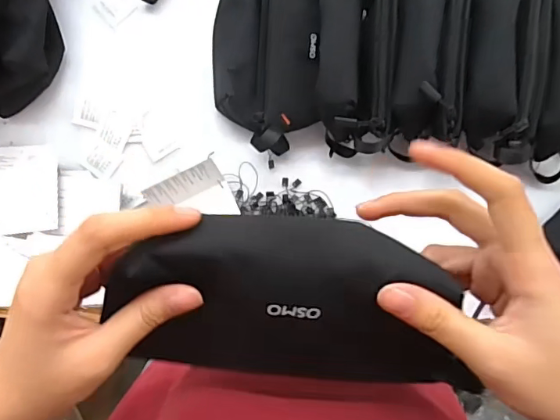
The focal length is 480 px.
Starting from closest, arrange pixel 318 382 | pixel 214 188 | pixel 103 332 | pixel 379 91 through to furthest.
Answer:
pixel 103 332, pixel 318 382, pixel 379 91, pixel 214 188

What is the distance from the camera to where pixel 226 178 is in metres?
0.566

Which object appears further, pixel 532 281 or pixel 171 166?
pixel 171 166

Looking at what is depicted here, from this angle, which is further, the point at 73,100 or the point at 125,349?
the point at 73,100

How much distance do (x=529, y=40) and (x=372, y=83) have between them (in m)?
0.156

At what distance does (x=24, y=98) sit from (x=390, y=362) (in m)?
0.503

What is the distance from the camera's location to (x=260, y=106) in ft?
1.755

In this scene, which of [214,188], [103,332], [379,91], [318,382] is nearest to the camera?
[103,332]

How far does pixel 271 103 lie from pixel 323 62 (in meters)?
0.070

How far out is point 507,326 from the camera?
9.24 inches

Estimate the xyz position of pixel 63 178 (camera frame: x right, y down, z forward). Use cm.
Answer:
(-25.8, -3.8, 55.0)

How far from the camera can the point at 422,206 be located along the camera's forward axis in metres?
0.263

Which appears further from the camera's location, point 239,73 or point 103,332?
point 239,73

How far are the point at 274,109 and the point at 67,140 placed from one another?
26.0cm

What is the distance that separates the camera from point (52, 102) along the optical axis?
0.578 metres

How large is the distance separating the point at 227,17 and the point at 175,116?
13.2 cm

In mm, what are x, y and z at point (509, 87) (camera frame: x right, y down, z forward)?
(229, -124, 499)

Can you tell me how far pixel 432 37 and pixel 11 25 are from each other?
47.3 centimetres

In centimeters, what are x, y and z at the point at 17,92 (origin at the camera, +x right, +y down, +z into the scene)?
(-31.0, -13.9, 53.7)

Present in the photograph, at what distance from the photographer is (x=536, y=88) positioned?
0.498 m

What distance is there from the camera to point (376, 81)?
512 millimetres

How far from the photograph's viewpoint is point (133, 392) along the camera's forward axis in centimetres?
38.8

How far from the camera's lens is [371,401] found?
0.302 m
